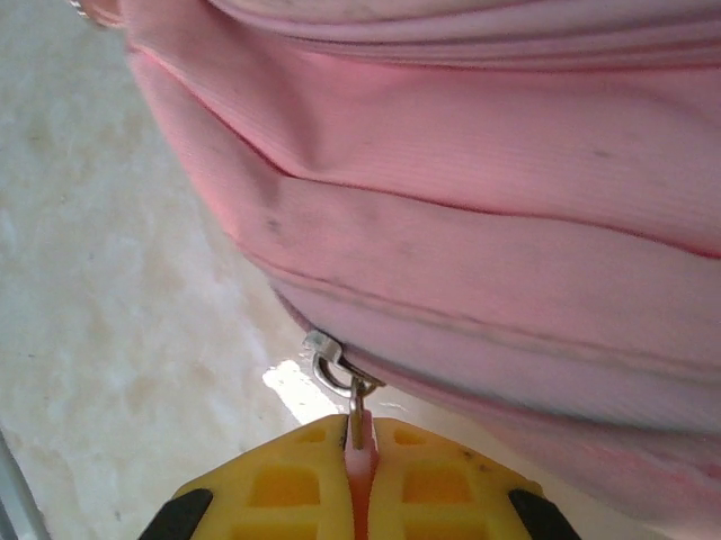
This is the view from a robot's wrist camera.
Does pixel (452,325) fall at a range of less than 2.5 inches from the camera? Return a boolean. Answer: False
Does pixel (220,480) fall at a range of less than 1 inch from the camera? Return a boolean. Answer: False
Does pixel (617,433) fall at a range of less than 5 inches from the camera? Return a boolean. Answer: True
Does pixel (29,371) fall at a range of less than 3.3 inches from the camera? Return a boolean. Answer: False
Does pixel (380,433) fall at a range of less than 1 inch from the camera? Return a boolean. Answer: False
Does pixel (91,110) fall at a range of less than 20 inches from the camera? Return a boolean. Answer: True
